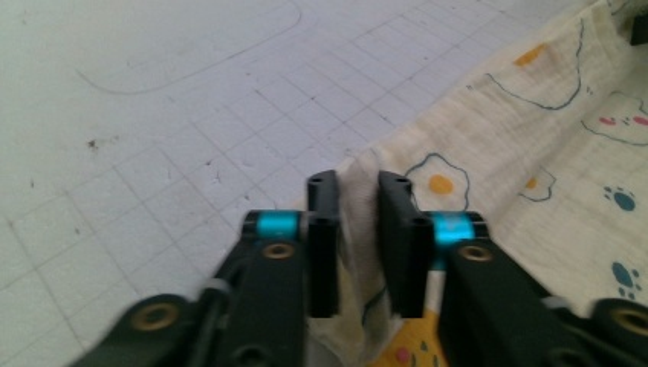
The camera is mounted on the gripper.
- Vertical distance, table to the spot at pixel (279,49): 0 inches.
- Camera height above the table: 5 inches.
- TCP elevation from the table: 1 inch.
